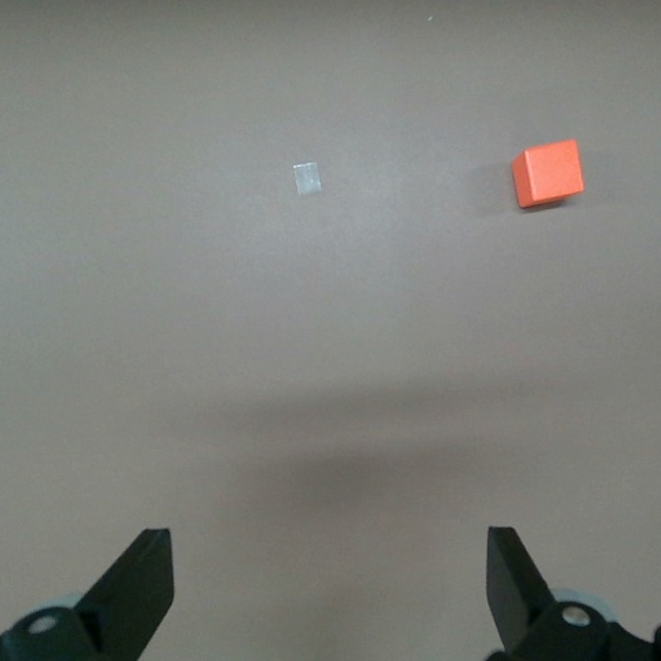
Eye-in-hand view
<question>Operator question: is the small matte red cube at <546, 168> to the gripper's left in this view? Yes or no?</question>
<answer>No.</answer>
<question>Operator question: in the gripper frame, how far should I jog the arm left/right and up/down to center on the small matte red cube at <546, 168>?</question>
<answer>7.1 in right, 7.5 in up.</answer>
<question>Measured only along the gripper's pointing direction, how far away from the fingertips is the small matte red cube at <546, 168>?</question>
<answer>14.0 in.</answer>
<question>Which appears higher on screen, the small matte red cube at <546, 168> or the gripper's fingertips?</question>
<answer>The small matte red cube at <546, 168>.</answer>
